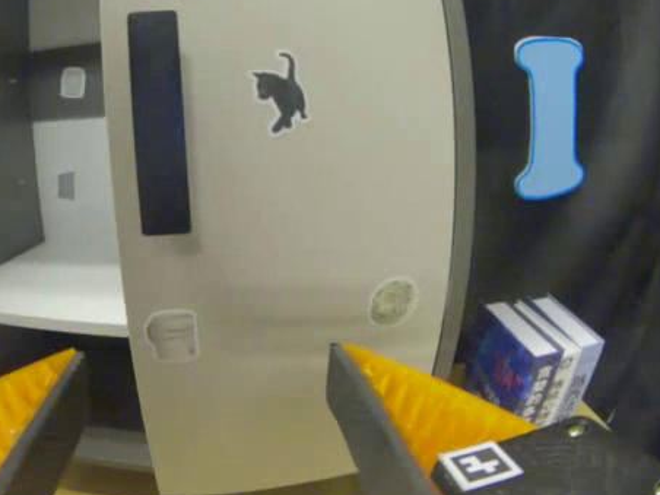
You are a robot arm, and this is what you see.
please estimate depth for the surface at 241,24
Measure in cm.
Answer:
27.1
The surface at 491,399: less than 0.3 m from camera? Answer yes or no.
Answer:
no
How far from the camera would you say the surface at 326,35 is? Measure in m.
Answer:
0.293
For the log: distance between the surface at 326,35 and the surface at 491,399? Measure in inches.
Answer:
20.8
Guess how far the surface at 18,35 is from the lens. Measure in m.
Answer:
0.489
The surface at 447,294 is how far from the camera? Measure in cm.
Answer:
39.7
